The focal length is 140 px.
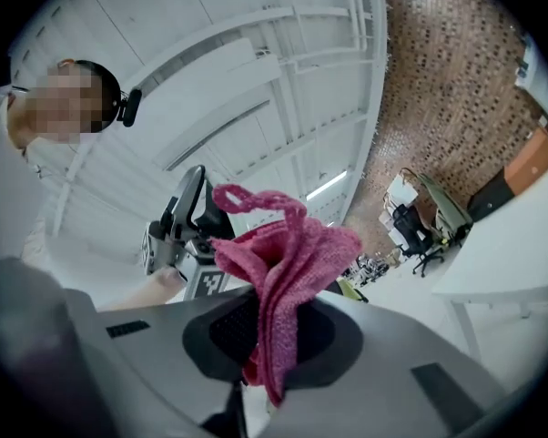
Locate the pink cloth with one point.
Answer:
(289, 256)

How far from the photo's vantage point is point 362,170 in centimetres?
304.5

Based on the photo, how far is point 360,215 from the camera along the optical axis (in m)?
4.320

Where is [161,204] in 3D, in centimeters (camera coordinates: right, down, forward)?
(-179.7, -22.7, 181.7)

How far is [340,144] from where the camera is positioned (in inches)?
101.26

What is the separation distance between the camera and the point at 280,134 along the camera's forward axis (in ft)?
6.243

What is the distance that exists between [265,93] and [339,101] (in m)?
1.533

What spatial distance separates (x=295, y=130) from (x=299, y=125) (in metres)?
0.105

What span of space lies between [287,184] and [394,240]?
3.077 metres

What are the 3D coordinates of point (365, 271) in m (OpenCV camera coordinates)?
(2.959, 1.722, 3.792)

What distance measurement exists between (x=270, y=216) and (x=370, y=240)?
3911 millimetres

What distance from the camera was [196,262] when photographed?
129mm

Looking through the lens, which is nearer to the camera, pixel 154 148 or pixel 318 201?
pixel 154 148

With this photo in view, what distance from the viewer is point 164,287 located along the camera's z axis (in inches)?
5.71

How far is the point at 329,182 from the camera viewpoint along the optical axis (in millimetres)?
2827

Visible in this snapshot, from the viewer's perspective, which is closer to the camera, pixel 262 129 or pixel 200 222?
pixel 200 222

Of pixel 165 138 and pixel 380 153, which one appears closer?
pixel 165 138

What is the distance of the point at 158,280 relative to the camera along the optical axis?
0.142 meters
